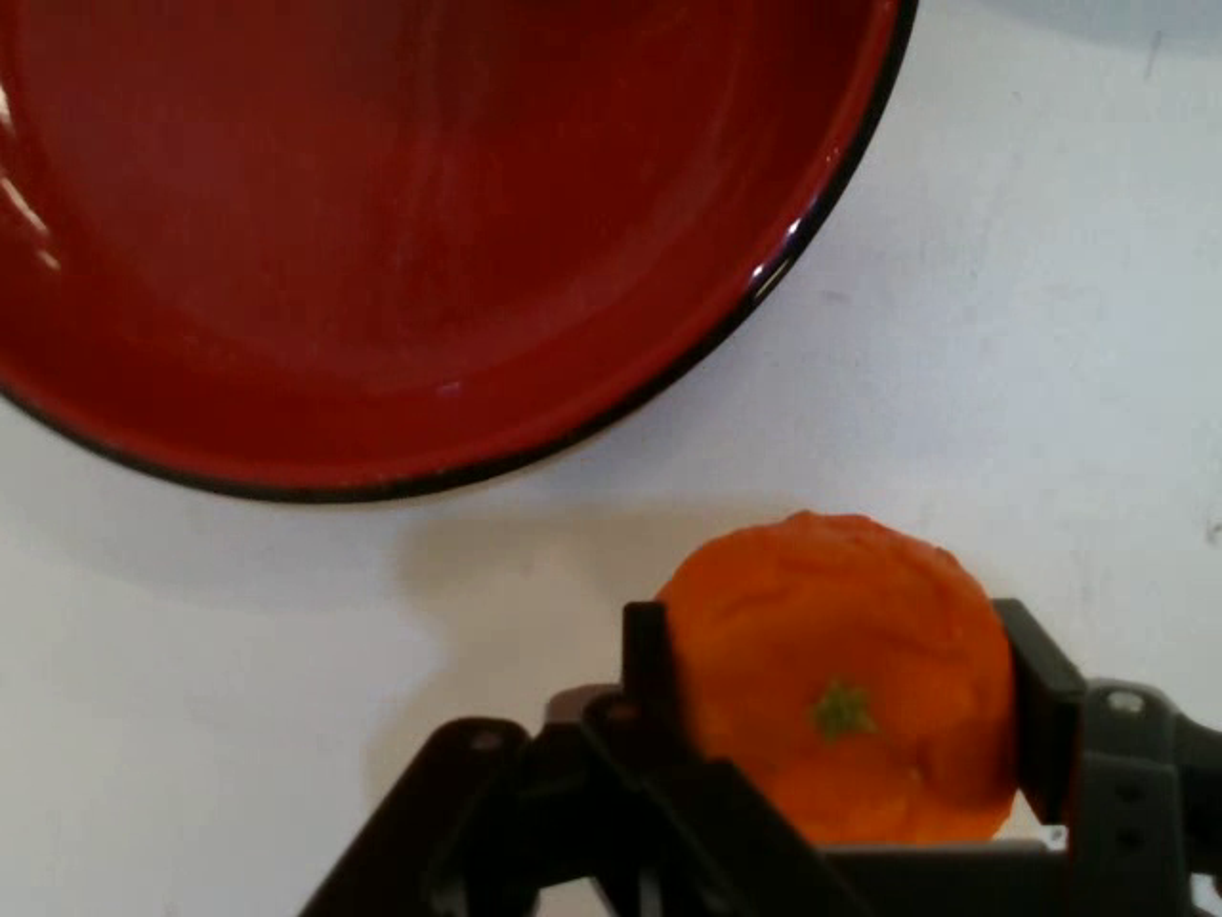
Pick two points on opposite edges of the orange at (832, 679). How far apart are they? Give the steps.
Physical size ≈ 4.3 cm
Opposite edges: (679, 691), (1011, 667)
Size in pixels = √((1011 - 679)² + (691 - 667)²) = 333 px
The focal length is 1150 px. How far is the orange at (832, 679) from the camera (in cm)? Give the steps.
Distance = focal length · physical size / size in pixels = 1150 · 4.3 / 333 = 14.8 cm
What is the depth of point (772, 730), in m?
0.152
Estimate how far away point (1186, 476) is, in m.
0.256
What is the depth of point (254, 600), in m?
0.282
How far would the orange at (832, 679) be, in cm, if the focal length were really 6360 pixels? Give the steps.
Distance = focal length · physical size / size in pixels = 6360 · 4.3 / 333 = 82.1 cm
